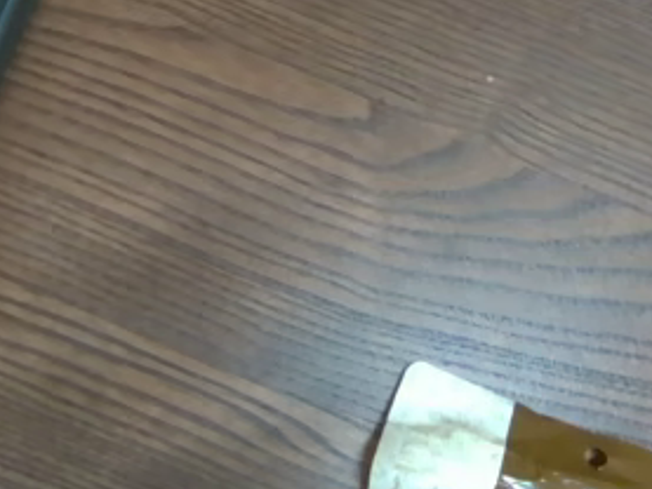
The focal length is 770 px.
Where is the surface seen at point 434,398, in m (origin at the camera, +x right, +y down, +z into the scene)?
(0.041, 0.059, 0.291)

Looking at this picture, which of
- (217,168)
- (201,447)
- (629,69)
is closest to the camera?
(201,447)

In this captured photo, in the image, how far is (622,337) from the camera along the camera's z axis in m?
0.305

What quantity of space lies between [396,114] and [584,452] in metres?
0.150

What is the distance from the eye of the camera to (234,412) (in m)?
0.287

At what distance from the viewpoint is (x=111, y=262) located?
11.59 inches

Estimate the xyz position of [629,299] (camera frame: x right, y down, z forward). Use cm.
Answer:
(12.0, 2.2, 30.9)

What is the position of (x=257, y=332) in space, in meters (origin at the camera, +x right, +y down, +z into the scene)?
(-0.027, 0.034, 0.294)

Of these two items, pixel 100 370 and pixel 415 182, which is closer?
pixel 100 370

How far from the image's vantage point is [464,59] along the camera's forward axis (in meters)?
0.323

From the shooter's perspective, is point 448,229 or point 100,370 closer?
point 100,370

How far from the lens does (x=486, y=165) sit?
1.032ft

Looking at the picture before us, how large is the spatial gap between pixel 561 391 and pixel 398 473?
0.245 feet

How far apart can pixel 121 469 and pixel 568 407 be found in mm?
173

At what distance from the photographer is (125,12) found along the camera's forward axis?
0.314m

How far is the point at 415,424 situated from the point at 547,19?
6.91 inches

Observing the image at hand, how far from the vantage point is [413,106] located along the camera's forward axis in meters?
0.317

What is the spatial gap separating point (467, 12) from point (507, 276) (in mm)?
111

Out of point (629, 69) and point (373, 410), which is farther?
point (629, 69)

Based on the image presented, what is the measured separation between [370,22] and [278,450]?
17.7cm

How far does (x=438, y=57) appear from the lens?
1.057 ft

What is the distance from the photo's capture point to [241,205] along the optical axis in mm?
303

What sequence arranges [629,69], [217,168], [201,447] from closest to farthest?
[201,447] < [217,168] < [629,69]
